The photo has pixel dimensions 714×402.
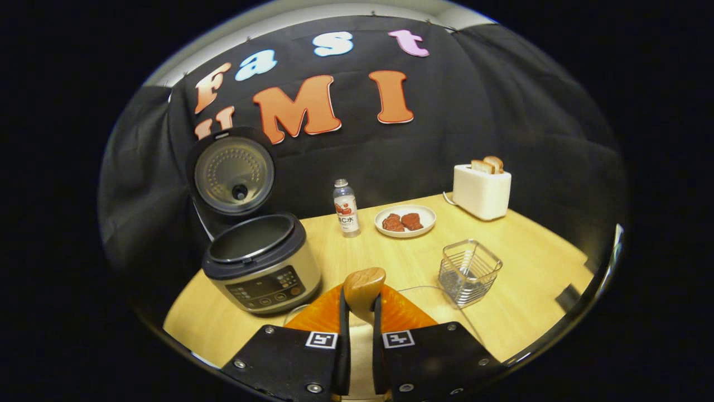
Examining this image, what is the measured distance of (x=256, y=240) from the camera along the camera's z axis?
0.394 metres

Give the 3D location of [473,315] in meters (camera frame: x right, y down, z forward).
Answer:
(0.186, 0.200, 0.187)

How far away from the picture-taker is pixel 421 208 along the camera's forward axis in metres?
0.613

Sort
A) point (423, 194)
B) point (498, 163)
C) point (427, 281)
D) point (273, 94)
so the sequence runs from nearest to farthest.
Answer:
point (427, 281)
point (498, 163)
point (273, 94)
point (423, 194)

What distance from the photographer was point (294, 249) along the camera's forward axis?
10.52 inches

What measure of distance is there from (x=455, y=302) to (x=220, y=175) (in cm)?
56.3

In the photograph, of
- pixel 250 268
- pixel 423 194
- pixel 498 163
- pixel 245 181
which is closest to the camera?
pixel 250 268

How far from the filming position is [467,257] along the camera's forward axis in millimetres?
284

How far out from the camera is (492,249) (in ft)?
1.098

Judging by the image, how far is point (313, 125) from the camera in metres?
0.652

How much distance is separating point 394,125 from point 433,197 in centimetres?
40.7

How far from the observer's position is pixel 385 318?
7.2cm

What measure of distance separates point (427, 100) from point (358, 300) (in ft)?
2.878

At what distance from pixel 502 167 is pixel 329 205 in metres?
0.717

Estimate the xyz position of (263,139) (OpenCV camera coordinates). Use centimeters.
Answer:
(-21.1, -16.7, 32.7)

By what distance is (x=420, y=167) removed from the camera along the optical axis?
76.2 centimetres

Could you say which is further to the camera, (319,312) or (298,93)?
(298,93)

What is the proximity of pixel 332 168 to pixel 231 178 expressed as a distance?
0.453 m

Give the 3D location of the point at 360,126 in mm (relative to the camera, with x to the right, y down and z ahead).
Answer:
(6, -376, 674)

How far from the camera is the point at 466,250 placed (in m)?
0.283

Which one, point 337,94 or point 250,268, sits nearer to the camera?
point 250,268

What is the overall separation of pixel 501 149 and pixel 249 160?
115.2 centimetres

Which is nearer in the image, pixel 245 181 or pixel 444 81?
pixel 245 181
